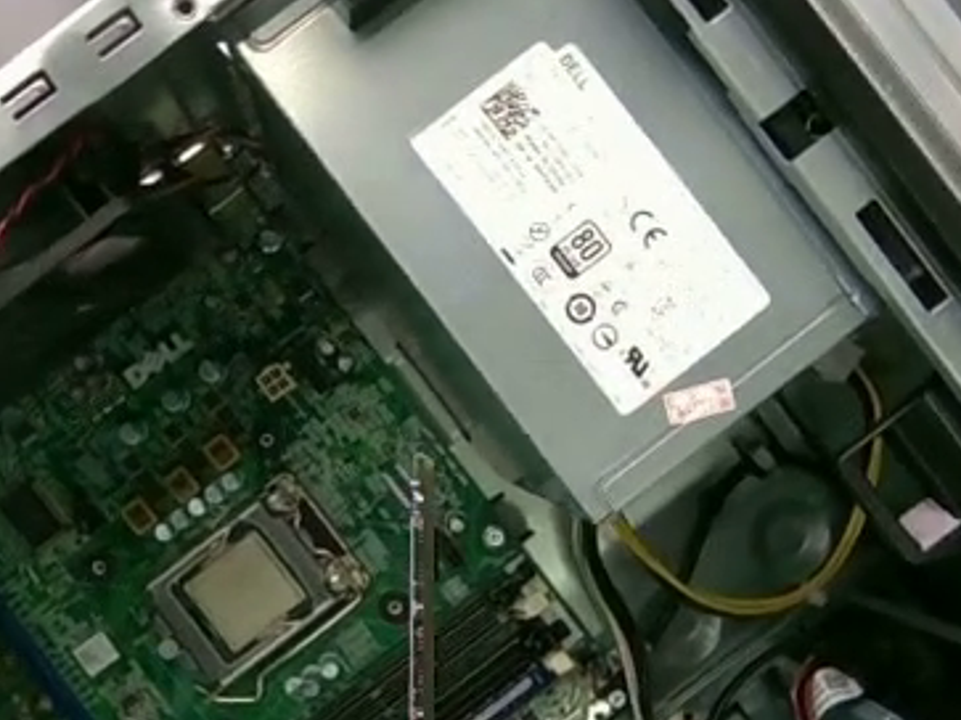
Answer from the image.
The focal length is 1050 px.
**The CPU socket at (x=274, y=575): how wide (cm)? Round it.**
7 centimetres

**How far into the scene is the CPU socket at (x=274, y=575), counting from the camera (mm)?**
367 millimetres

